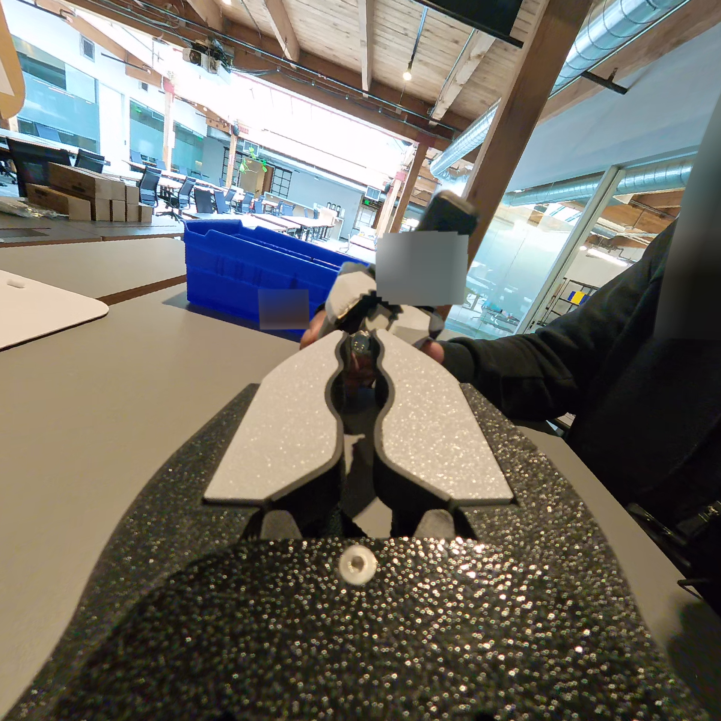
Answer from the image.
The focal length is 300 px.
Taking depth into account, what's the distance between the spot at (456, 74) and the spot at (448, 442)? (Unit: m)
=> 5.110 meters
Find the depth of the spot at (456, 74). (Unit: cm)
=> Close to 365.0 centimeters.
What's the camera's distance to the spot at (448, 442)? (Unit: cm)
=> Around 7.8 centimeters.
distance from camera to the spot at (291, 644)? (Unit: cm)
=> About 4.2 centimeters.
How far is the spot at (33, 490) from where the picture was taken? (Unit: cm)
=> It's roughly 15.1 centimeters from the lens.
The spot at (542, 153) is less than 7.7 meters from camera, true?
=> Yes.
